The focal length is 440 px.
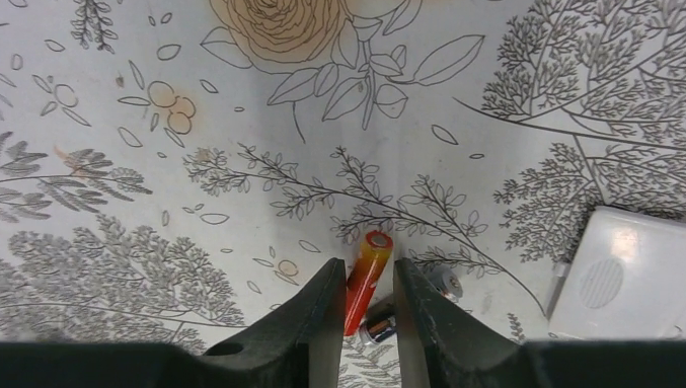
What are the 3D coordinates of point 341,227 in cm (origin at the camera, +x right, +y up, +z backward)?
(0.0, -1.1, -14.9)

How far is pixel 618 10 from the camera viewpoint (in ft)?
0.328

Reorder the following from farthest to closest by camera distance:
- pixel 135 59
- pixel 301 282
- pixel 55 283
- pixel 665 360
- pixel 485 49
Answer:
pixel 55 283 > pixel 301 282 > pixel 135 59 > pixel 485 49 > pixel 665 360

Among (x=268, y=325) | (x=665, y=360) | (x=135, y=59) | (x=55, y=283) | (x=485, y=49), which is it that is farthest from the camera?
(x=55, y=283)

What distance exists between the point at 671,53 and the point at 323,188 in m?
0.100

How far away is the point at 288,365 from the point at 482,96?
0.087 meters

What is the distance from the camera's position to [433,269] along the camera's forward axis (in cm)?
14.7

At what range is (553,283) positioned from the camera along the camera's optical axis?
5.41 inches

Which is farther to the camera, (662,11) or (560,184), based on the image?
(560,184)

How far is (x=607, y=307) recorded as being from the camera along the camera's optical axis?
5.09 inches

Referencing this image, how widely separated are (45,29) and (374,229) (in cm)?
12.1

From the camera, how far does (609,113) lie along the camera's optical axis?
4.34 inches

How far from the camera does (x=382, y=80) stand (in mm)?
123

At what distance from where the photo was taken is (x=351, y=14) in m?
0.117

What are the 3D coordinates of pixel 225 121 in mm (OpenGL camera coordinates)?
(-37, 23, -141)

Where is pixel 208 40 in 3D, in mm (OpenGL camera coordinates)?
(-39, 44, -131)

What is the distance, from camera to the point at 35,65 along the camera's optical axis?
5.94 inches

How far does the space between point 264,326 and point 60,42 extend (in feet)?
0.386

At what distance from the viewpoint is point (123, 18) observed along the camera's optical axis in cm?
13.5

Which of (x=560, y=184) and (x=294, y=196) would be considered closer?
(x=560, y=184)

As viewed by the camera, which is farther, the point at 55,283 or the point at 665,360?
the point at 55,283

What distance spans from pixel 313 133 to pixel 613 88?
0.083 m
